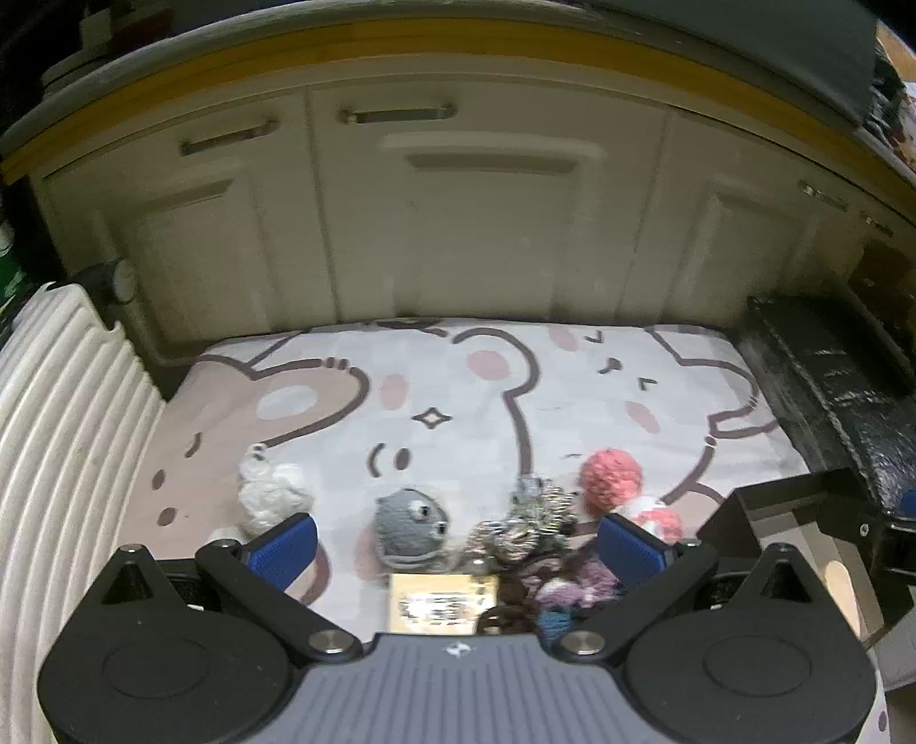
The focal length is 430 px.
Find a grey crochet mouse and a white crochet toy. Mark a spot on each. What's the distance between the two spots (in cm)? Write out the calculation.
Grey crochet mouse: at (409, 521), depth ≈ 28.2 cm
White crochet toy: at (269, 489), depth ≈ 30.4 cm
Difference across the image ≈ 11.4 cm
Depth difference = 30.4 - 28.2 = 2.2 cm
Distance = √(difference across the image² + depth difference²) = √(11.4² + 2.2²) = 11.6 cm
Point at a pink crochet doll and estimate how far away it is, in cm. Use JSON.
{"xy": [612, 475], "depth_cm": 30.8}
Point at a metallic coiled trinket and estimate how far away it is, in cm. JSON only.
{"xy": [524, 523], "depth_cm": 29.4}
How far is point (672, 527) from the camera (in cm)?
26.2
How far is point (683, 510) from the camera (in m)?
0.34
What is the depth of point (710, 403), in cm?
43.3
